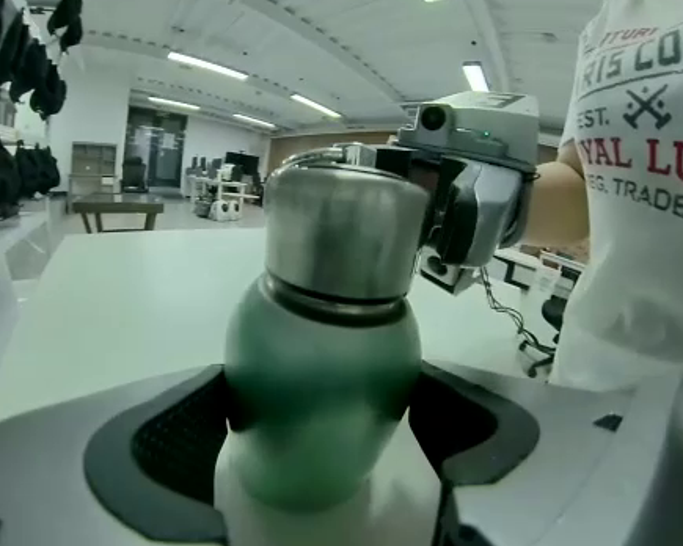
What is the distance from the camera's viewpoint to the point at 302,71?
10.049ft

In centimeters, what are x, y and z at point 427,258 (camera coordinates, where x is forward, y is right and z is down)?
(17.9, 6.6, -1.1)

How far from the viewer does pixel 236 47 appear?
236.2 centimetres

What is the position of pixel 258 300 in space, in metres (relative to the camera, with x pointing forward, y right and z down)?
(0.083, -0.030, 0.010)

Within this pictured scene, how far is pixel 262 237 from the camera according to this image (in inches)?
20.23

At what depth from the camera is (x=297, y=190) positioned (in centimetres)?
6.6

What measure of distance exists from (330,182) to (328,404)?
2.86 inches

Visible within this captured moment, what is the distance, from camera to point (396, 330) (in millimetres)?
85

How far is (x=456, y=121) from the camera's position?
0.14m

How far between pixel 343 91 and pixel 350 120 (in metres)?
0.85

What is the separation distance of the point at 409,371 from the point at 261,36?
153.52 inches

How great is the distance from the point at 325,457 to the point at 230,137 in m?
5.87

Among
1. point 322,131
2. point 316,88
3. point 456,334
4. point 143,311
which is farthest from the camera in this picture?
point 322,131

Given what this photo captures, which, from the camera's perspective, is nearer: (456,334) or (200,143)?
(456,334)

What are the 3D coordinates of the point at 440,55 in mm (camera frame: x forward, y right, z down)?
(2164, 1313, -2646)

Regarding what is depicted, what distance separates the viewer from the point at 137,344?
144 mm

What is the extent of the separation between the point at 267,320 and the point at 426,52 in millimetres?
3609

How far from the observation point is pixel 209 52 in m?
2.43

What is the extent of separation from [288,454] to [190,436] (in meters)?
0.04

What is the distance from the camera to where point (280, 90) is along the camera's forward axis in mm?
3664

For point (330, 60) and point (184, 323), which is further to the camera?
point (330, 60)

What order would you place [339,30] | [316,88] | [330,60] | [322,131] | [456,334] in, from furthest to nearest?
1. [322,131]
2. [316,88]
3. [330,60]
4. [339,30]
5. [456,334]

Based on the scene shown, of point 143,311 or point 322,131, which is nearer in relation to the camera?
point 143,311
